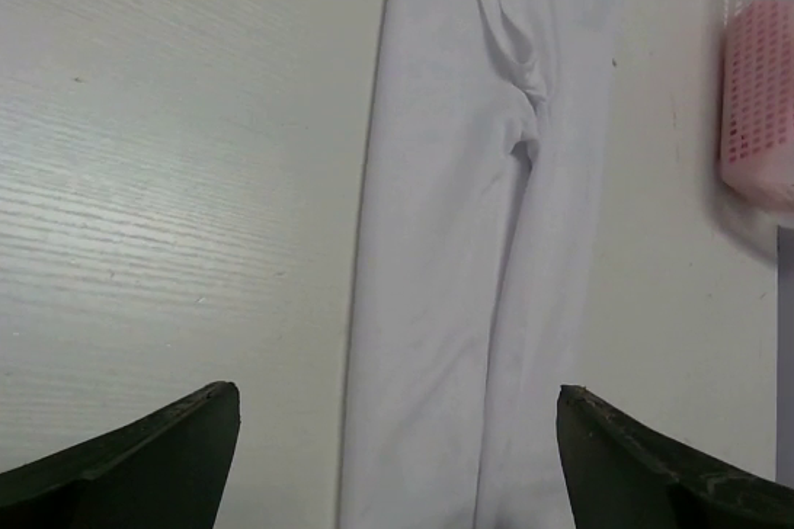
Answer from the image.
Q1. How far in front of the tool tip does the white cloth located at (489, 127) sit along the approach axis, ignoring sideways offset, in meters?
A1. 0.289

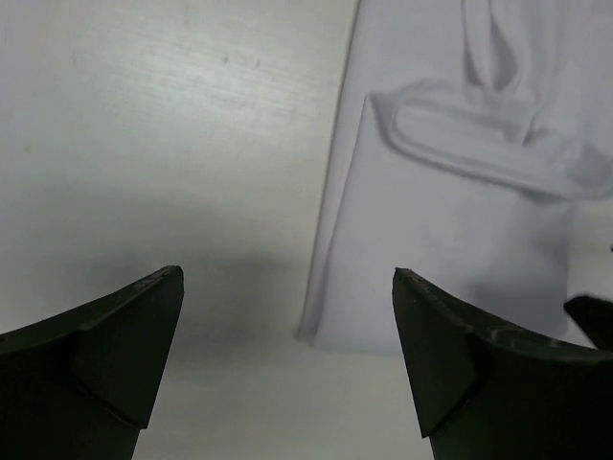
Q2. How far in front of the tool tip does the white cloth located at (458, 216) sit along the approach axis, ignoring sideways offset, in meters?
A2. 0.107

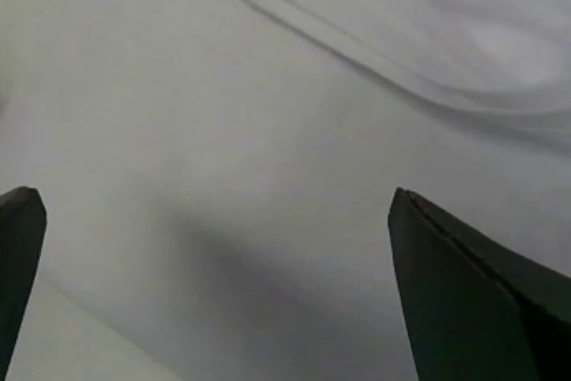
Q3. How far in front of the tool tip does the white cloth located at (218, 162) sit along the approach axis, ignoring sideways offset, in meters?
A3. 0.064

